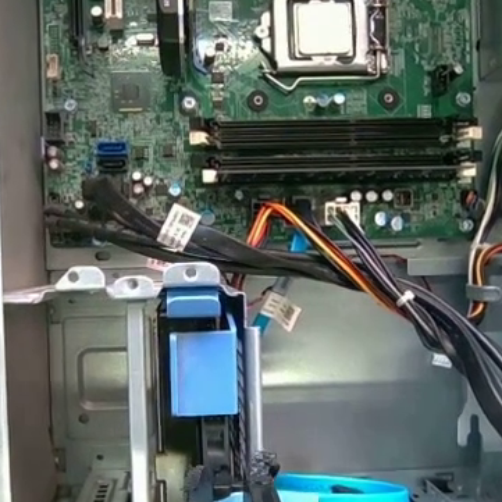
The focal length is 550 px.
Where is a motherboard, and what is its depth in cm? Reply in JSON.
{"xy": [228, 74], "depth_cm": 31.0}
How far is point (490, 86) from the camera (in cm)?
32.6
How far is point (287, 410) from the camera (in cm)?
33.2
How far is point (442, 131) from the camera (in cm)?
30.7
